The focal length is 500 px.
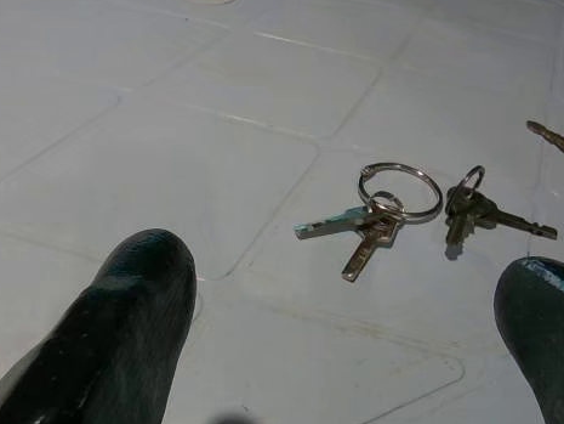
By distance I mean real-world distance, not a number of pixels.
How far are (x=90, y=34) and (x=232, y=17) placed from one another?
103mm

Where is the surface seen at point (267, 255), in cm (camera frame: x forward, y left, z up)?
(20.5, 0.6, -1.8)

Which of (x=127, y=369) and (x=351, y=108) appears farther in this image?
(x=351, y=108)

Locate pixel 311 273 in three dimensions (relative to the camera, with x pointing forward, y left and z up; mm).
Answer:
(199, -12, -25)

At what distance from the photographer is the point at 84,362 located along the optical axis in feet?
0.20

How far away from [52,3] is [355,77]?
234mm

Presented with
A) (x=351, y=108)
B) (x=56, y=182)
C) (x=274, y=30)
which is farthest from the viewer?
(x=274, y=30)

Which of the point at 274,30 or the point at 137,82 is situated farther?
the point at 274,30

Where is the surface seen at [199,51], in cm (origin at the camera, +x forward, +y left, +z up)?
(34.1, 5.5, 10.7)

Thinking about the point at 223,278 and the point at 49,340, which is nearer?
the point at 49,340

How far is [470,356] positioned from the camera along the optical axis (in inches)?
6.81

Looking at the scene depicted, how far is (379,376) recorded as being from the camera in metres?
0.17

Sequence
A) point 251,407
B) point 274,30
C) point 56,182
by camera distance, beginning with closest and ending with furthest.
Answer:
point 251,407, point 56,182, point 274,30

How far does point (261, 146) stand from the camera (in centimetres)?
26.1

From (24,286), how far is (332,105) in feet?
0.63

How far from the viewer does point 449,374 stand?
167mm

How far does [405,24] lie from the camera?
1.342ft

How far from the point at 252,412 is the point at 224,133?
0.16 metres

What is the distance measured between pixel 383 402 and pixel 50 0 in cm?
37.7

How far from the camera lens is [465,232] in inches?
8.63

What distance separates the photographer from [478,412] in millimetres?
157

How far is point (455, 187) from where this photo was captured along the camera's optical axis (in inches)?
9.08

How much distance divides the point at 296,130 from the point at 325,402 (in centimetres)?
15.9
